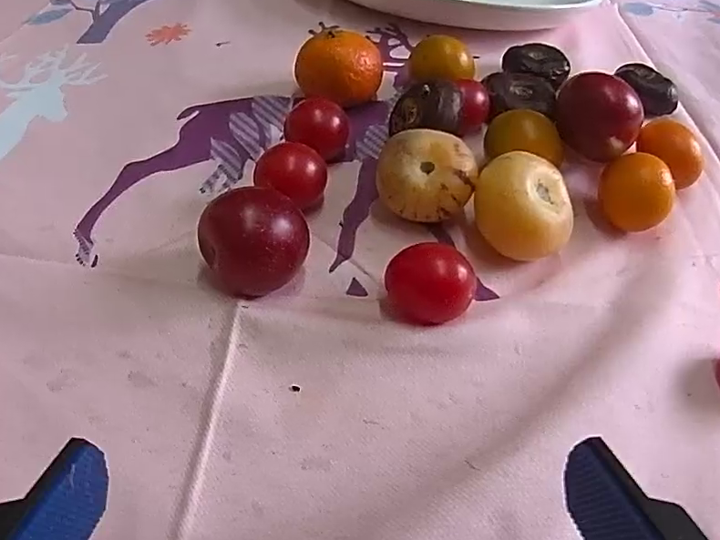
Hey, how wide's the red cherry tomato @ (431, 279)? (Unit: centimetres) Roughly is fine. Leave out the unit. 3
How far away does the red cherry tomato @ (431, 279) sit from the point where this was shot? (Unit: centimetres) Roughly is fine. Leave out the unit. 18
